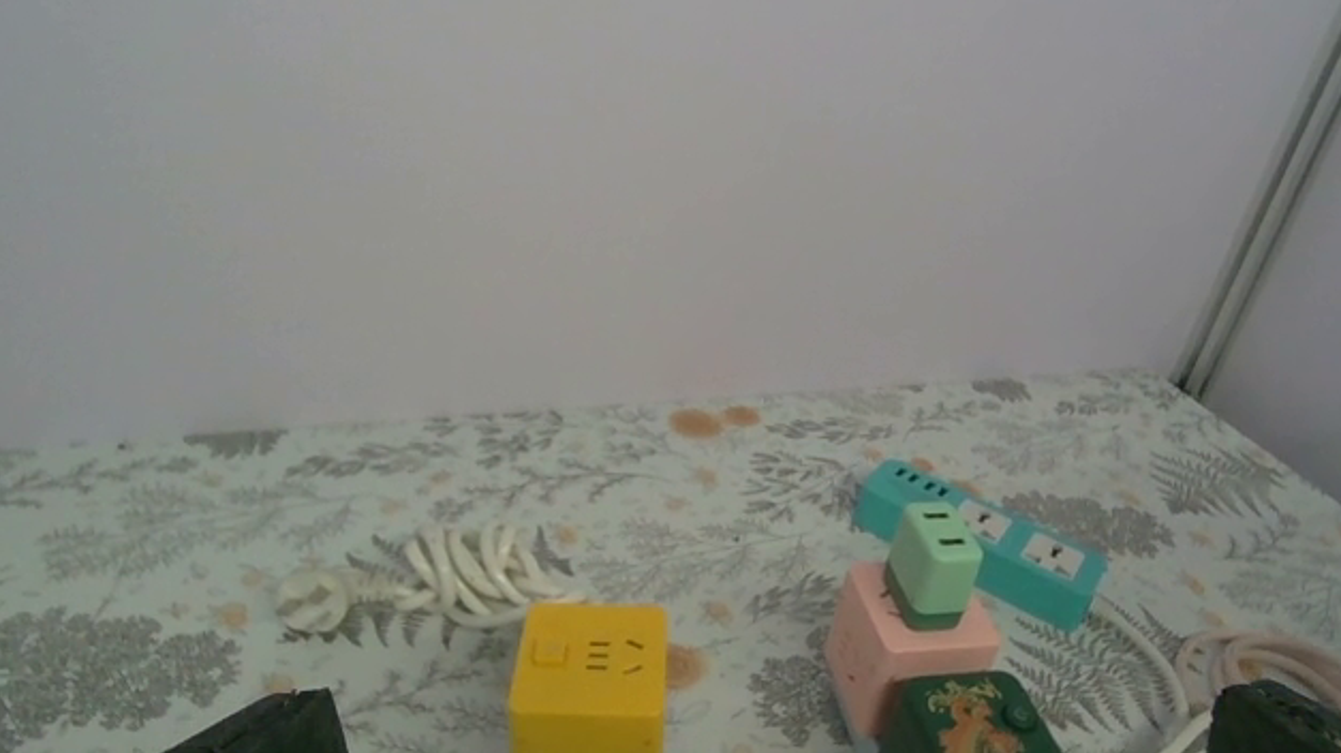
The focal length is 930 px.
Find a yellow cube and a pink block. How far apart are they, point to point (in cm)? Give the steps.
Yellow cube: pixel (587, 685), depth ≈ 35.6 cm
Pink block: pixel (877, 653), depth ≈ 41.6 cm
Difference in the image plane ≈ 12.0 cm
Depth difference = 41.6 - 35.6 = 6.0 cm
Straight-line distance = √(difference in the image plane² + depth difference²) = √(12.0² + 6.0²) = 13.4 cm
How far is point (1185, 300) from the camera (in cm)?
89.2
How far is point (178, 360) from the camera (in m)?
0.561
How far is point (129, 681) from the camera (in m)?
0.427
